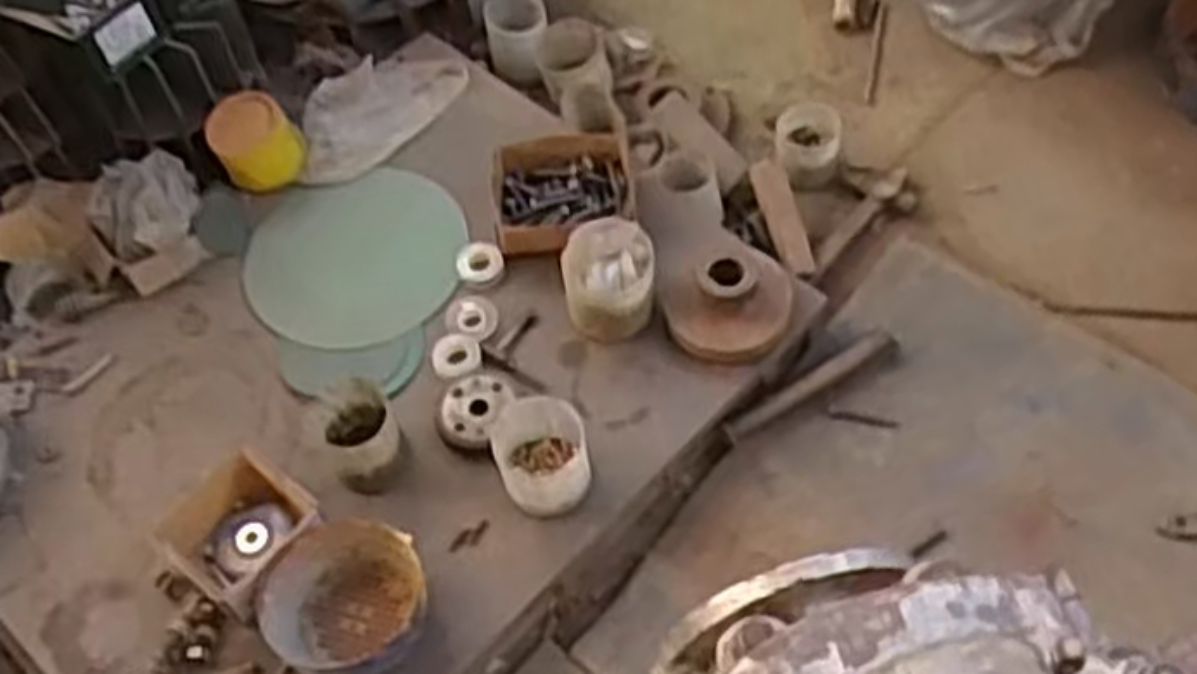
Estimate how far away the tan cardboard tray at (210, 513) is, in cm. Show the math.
Edge pixels: (279, 469), (193, 585)
Real size ~ 16.8 cm
Size in the image = sqrt((279 - 193)**2 + (585 - 469)**2) = 144 px
Focal length ~ 1260 px
Depth = focal length * real size / size in the image = 1260 * 16.8 / 144 = 147.0 cm
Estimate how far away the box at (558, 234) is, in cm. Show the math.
Edge pixels: (492, 203), (634, 180)
Real size ~ 19.4 cm
Size in the image = sqrt((634 - 492)**2 + (203 - 180)**2) = 144 px
Depth = focal length * real size / size in the image = 1260 * 19.4 / 144 = 169.8 cm
